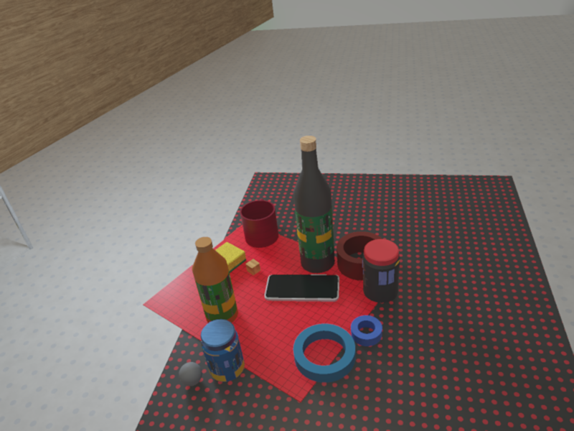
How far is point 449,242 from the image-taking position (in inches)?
42.33

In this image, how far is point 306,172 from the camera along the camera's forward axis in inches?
35.97

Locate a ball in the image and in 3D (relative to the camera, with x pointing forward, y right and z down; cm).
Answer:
(190, 373), at (81.4, -16.4, 26.9)

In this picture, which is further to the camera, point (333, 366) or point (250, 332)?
point (250, 332)

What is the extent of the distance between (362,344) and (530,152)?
2.146m

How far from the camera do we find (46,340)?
182.2cm

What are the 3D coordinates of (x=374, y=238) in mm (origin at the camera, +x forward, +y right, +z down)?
(1035, 188, 49)

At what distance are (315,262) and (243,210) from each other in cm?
22.7

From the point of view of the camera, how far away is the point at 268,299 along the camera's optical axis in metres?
0.976

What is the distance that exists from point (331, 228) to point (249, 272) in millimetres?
211

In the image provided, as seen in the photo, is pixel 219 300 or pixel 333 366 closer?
pixel 333 366

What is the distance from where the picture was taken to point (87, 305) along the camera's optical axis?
1.953 metres

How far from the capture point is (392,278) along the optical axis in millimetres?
906

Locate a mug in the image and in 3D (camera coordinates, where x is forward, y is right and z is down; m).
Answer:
[259, 228], at (1.089, -0.063, 0.030)

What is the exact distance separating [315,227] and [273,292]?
0.530ft

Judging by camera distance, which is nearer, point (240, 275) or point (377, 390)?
point (377, 390)

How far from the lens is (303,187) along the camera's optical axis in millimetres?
924

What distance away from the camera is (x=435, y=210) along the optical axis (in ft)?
3.863

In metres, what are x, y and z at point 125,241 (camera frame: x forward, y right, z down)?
(2.286, -0.768, 0.121)
